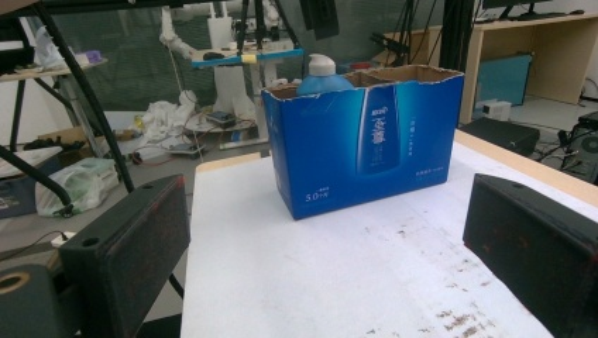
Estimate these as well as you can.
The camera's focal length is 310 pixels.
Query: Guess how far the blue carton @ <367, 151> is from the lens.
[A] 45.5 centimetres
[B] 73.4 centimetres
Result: [A] 45.5 centimetres
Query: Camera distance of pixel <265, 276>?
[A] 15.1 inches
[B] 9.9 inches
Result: [A] 15.1 inches
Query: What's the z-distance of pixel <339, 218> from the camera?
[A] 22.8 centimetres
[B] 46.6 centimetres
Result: [B] 46.6 centimetres
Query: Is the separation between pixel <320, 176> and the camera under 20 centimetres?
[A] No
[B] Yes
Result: [A] No
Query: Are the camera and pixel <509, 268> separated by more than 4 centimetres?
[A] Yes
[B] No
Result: [A] Yes
